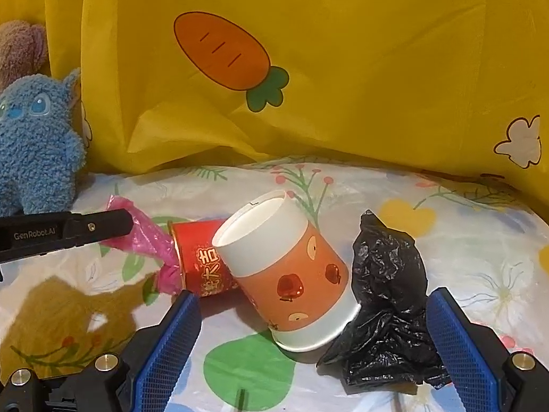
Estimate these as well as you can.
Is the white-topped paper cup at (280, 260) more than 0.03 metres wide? yes
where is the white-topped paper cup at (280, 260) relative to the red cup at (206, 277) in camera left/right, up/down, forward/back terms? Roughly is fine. 0.05 metres right, 0.02 metres up, 0.03 metres back
